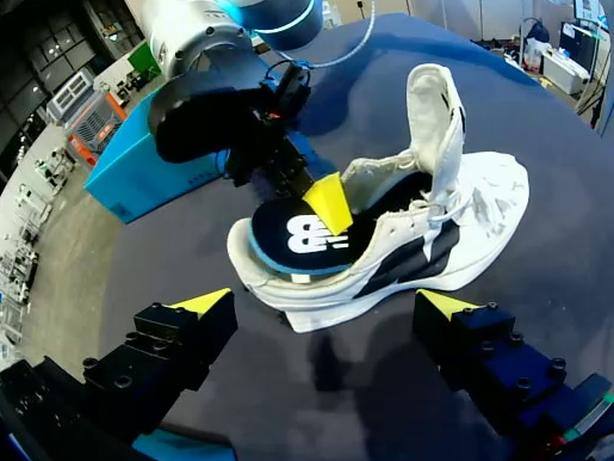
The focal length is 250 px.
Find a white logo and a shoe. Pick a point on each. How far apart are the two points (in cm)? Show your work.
White logo: pixel (310, 237), depth ≈ 16.3 cm
Shoe: pixel (432, 239), depth ≈ 17.0 cm
Offset across the image ≈ 8.7 cm
Depth offset = 17.0 - 16.3 = 0.7 cm
Total distance = √(offset across the image² + depth offset²) = √(8.7² + 0.7²) = 8.7 cm
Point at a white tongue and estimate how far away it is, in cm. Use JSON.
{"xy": [435, 108], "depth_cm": 14.5}
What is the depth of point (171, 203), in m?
0.42
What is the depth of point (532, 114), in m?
0.29
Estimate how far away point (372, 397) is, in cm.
16.8
